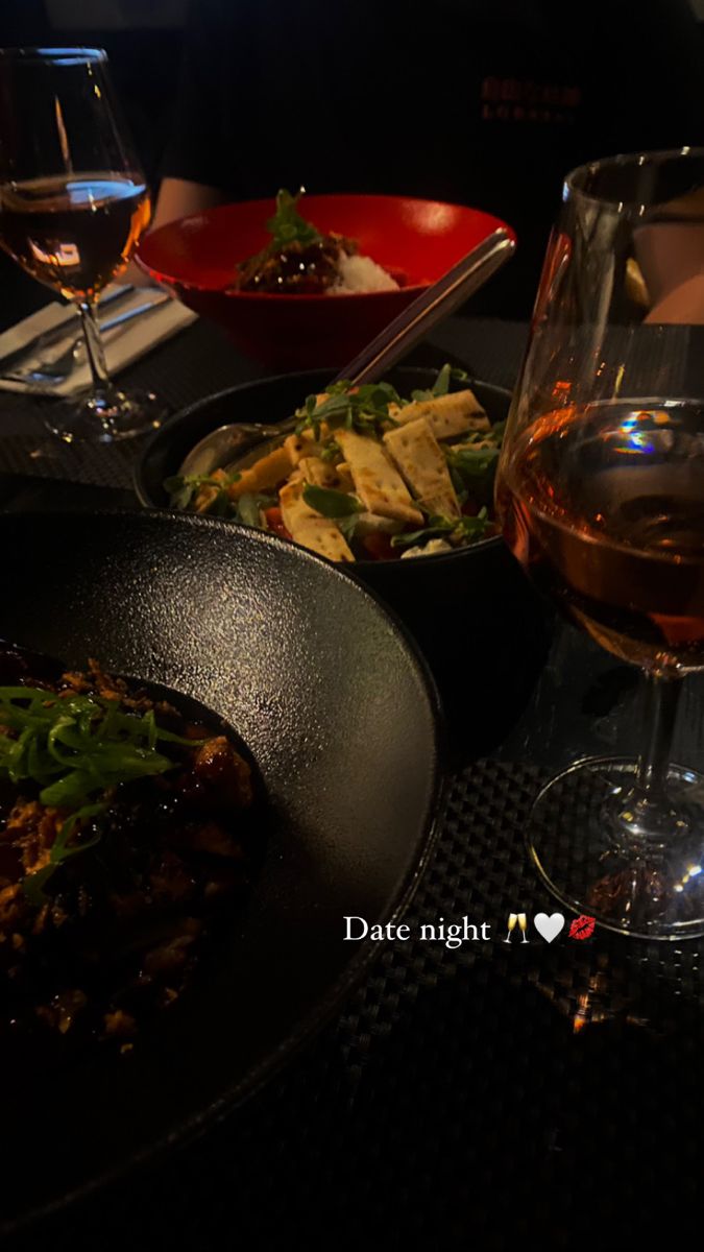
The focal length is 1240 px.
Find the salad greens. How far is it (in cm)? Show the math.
Position in the image: (344, 487)
Endpoints: (164, 484), (498, 452)
Size in the image = sqrt((498 - 164)**2 + (484 - 452)**2) = 336 px
True size ~ 14.5 cm
Distance from the camera = focal length * true size / size in the image = 1240 * 14.5 / 336 = 53.5 cm
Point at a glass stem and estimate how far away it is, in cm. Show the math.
Position in the image: (650, 780)
Endpoints: (639, 853), (665, 677)
Size in the image = sqrt((665 - 639)**2 + (853 - 677)**2) = 178 px
True size ~ 6.0 cm
Distance from the camera = focal length * true size / size in the image = 1240 * 6.0 / 178 = 41.8 cm
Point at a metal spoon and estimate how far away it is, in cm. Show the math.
Position in the image: (369, 355)
Endpoints: (185, 475), (515, 244)
Size in the image = sqrt((515 - 185)**2 + (475 - 244)**2) = 403 px
True size ~ 20.0 cm
Distance from the camera = focal length * true size / size in the image = 1240 * 20.0 / 403 = 61.5 cm
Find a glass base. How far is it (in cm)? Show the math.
Position in the image: (106, 417)
Endpoints: (45, 425), (166, 409)
Size in the image = sqrt((166 - 45)**2 + (425 - 409)**2) = 122 px
True size ~ 6.7 cm
Distance from the camera = focal length * true size / size in the image = 1240 * 6.7 / 122 = 68.1 cm
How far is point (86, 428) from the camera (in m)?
0.677
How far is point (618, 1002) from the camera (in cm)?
37.1
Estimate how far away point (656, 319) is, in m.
0.388
